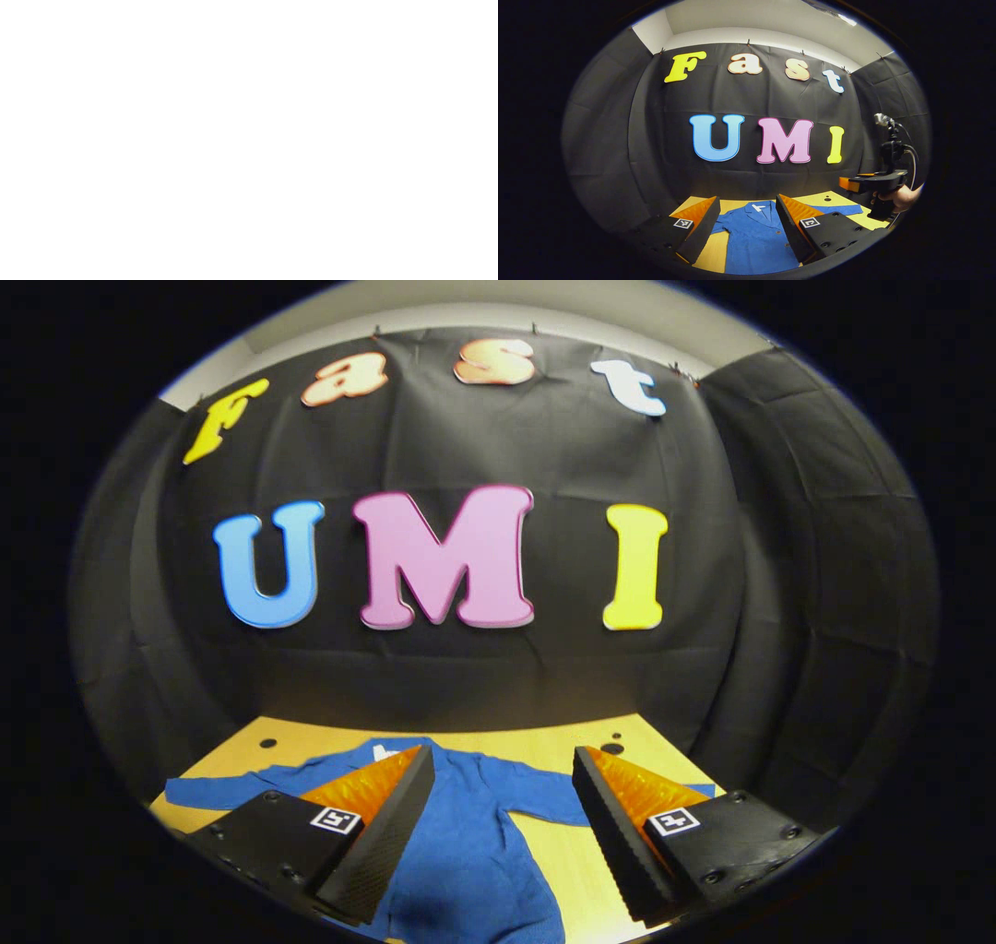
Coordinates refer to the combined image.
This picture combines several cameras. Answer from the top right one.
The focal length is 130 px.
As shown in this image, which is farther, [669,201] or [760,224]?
[669,201]

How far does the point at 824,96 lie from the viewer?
0.659 m

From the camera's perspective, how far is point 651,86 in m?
0.621

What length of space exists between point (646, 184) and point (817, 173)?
111.9 cm

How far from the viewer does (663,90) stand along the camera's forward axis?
25.88 inches

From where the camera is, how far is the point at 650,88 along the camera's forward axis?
2.038 ft

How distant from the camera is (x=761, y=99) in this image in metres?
0.665

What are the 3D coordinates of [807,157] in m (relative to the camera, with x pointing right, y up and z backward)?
(0.370, -0.092, -0.688)

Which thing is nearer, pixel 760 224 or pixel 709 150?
pixel 760 224

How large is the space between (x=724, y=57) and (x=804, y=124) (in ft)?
2.394

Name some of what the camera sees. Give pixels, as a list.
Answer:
- blue garment (758, 241)

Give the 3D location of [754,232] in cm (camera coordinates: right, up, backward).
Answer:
(3.2, -43.3, -40.1)

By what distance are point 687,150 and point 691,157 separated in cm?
6.1

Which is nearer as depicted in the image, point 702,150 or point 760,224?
point 760,224

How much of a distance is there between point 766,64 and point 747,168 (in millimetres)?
753

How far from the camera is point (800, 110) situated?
67.0 cm

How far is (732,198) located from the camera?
28.51 inches

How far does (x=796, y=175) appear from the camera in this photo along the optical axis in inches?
27.81
